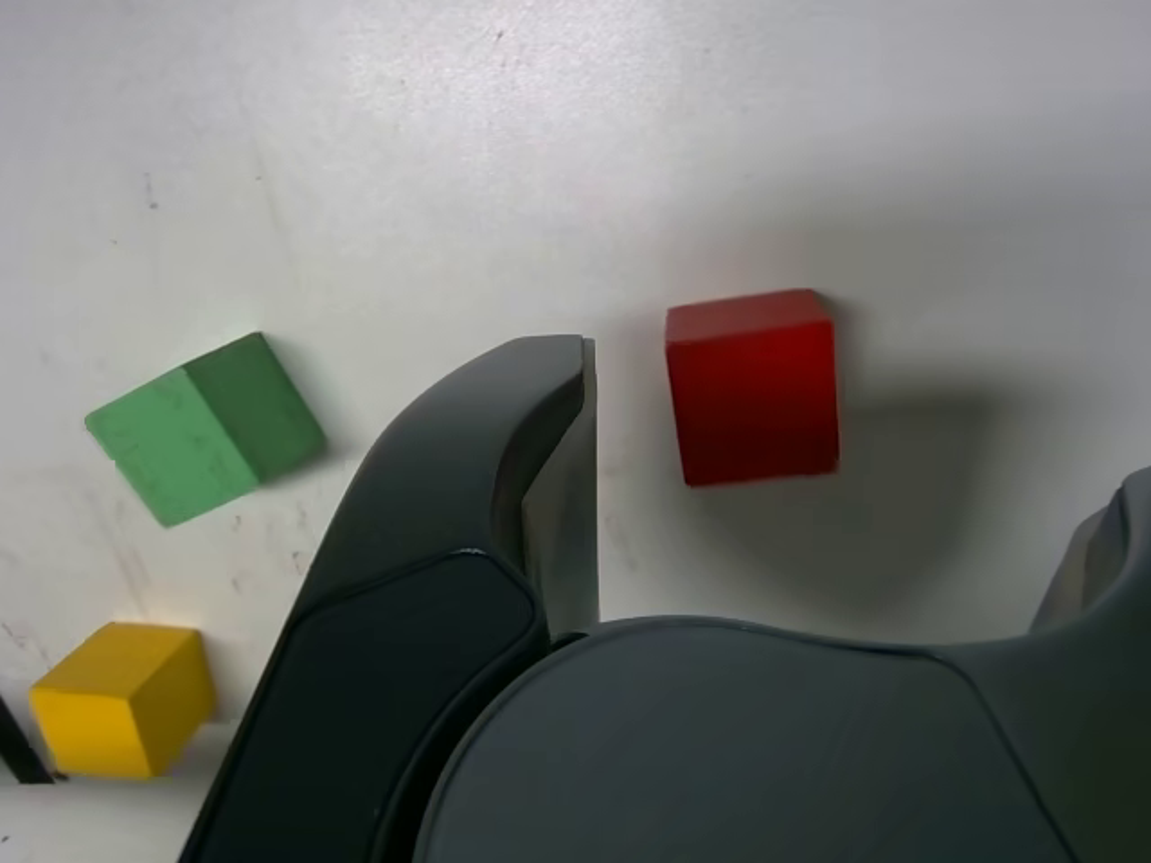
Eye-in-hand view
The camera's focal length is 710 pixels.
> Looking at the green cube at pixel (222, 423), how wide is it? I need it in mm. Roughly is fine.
57
